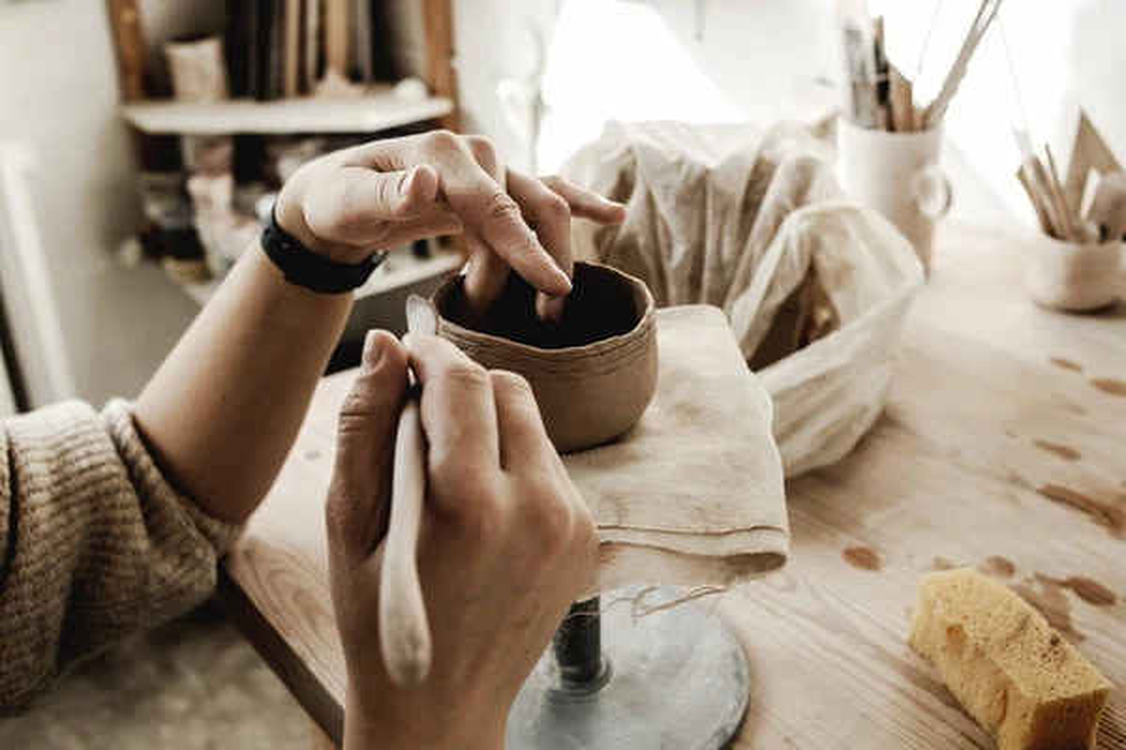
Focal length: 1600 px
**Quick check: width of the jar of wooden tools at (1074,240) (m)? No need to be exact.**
0.08 m

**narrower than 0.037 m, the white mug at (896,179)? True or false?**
false

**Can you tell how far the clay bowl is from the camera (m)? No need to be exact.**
0.88 m

